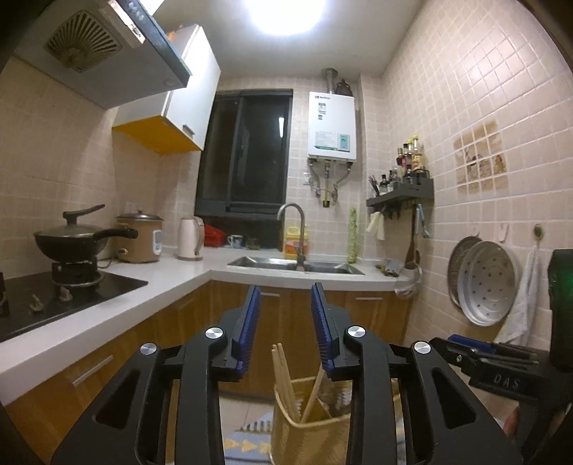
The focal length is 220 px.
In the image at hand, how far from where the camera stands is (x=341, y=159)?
142.5 cm

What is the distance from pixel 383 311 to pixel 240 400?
3.230ft

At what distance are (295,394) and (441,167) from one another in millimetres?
1032

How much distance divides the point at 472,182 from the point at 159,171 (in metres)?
1.765

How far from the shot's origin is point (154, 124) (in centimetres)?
84.7

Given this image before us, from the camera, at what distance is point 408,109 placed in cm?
102.2

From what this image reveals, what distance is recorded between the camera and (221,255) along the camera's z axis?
4.430ft

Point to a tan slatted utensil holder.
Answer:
[308,426]

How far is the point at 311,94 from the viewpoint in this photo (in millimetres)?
1394

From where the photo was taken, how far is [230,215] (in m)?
1.607

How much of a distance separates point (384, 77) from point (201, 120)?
4.663 ft

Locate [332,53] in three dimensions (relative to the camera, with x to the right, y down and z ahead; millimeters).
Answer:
(343, -1379, 1199)

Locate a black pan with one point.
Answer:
(72, 240)

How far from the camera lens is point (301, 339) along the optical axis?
1006mm

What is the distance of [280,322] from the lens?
100.3 centimetres

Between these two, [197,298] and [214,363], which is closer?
[214,363]

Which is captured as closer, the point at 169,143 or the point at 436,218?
the point at 436,218

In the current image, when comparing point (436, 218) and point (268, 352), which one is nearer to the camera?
point (436, 218)

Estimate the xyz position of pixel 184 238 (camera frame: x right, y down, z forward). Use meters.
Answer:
(-0.573, 0.007, 1.141)
